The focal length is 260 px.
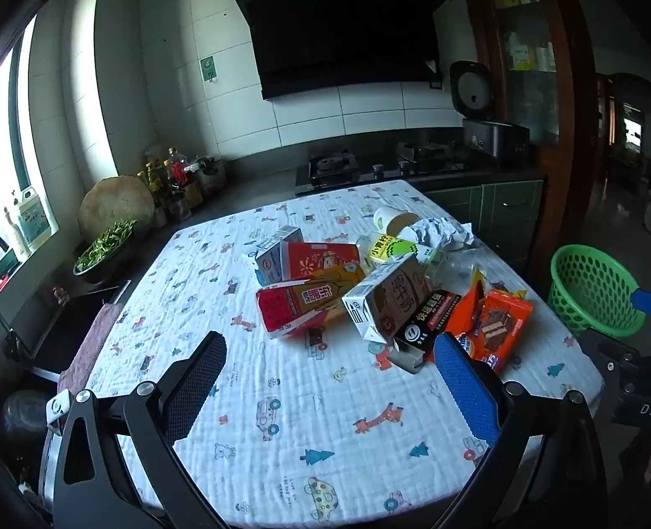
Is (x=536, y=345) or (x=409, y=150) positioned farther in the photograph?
(x=409, y=150)

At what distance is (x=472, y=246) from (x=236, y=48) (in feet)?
4.296

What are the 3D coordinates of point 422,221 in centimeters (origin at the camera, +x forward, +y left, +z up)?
(41.9, -16.8, 7.4)

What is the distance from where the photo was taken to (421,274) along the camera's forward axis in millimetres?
325

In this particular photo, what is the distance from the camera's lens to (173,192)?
894mm

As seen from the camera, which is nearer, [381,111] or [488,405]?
[488,405]

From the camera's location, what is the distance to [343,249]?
38.2cm

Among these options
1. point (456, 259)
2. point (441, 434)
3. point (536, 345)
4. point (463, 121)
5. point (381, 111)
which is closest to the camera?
point (441, 434)

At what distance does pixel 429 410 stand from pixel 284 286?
21.8 centimetres

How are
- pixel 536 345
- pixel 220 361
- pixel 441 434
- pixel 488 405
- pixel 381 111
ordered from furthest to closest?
1. pixel 381 111
2. pixel 536 345
3. pixel 441 434
4. pixel 220 361
5. pixel 488 405

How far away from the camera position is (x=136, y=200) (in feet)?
2.381

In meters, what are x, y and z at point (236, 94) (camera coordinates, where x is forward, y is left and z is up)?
(1.007, 0.440, 0.828)

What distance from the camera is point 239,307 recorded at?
0.404 m

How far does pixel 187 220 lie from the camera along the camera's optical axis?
35.33 inches

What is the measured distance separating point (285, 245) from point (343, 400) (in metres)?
0.225

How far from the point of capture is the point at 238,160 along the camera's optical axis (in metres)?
1.191

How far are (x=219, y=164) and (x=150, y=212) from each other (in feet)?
1.388

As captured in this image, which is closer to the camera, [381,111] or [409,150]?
[409,150]

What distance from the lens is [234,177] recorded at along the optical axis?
1.227 metres

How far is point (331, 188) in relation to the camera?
84.4 cm

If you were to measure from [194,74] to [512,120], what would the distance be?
1.662m

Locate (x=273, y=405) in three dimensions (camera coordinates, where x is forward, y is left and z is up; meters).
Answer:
(0.253, 0.059, -0.157)

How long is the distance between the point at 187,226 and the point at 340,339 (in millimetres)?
779
